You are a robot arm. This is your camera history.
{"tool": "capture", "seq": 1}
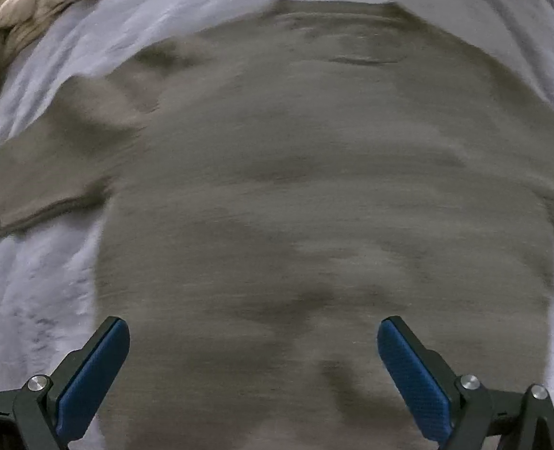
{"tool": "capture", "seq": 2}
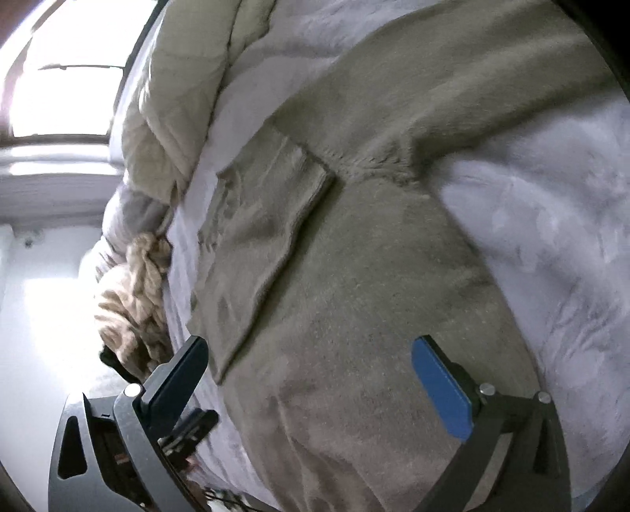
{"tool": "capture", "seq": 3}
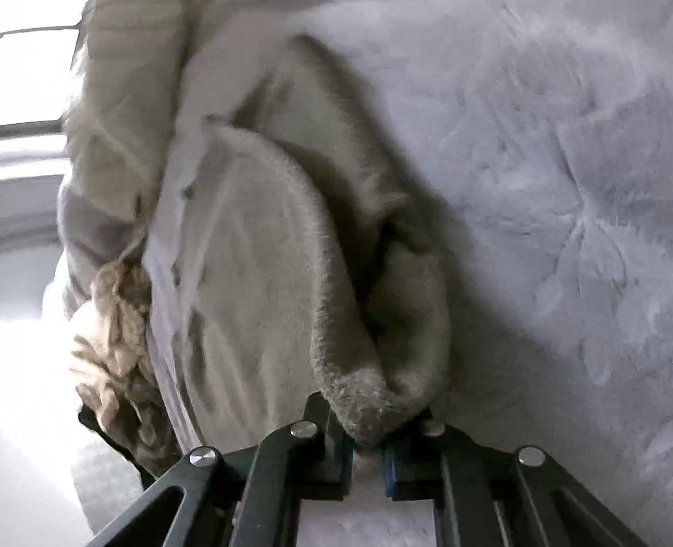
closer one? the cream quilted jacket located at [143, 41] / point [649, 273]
Point [649, 273].

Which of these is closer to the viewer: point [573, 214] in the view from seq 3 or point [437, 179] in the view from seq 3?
Point [573, 214] in the view from seq 3.

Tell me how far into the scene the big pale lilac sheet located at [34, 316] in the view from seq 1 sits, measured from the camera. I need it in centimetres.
About 16.8 centimeters.

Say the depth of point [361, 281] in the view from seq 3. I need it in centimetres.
About 14.1 centimeters.

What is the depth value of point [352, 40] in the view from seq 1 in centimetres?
About 21.9 centimeters.

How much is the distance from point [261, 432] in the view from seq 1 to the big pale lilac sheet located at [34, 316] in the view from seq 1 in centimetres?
About 19.3 centimeters.

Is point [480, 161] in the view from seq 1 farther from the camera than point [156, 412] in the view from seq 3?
No.

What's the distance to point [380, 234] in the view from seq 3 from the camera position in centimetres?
About 13.5 centimeters.

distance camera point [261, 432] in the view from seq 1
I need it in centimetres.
About 14.5 centimeters.

